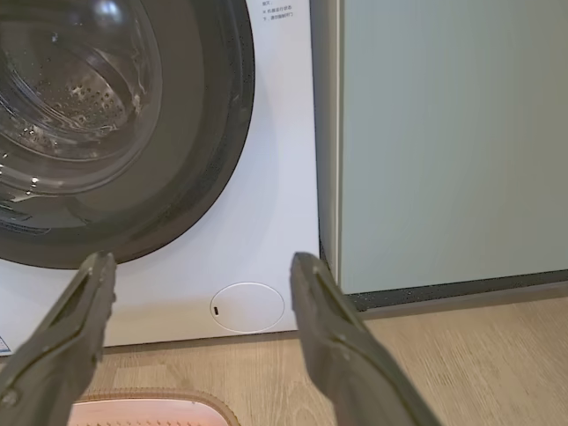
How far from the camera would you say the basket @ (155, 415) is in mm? 501 millimetres
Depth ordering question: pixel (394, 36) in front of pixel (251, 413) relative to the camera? yes
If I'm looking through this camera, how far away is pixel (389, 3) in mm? 472 millimetres
